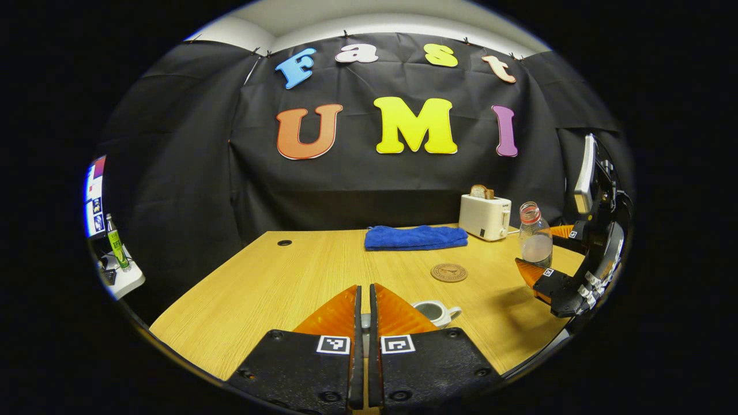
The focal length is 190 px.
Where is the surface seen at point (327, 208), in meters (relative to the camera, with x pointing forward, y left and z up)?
(0.721, 0.159, 0.010)

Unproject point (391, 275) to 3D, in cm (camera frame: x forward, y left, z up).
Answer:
(39.5, -5.4, -16.8)

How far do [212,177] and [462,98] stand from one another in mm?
1150

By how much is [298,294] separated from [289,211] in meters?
0.497

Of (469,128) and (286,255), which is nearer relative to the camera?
(286,255)

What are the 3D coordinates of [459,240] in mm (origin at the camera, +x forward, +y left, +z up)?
(517, -287, -103)

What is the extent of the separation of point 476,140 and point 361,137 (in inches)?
18.96

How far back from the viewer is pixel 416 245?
0.518m

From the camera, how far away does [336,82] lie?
0.635 m

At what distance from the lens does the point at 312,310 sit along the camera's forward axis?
0.266 meters

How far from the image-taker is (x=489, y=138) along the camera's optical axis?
1.988ft

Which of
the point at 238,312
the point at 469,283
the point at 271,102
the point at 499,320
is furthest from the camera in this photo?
the point at 271,102

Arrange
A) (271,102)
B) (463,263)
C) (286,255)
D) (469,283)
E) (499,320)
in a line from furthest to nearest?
(271,102), (286,255), (463,263), (469,283), (499,320)

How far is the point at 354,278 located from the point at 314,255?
168mm

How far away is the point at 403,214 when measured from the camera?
71.9cm

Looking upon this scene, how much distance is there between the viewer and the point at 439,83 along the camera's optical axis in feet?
1.917

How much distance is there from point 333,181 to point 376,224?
0.257 meters

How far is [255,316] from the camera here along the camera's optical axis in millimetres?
224

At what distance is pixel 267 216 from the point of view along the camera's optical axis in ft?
2.420

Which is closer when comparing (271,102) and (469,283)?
(469,283)

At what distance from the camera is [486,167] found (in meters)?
0.644

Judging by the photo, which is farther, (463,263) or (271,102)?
(271,102)

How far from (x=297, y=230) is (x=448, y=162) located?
0.706 metres
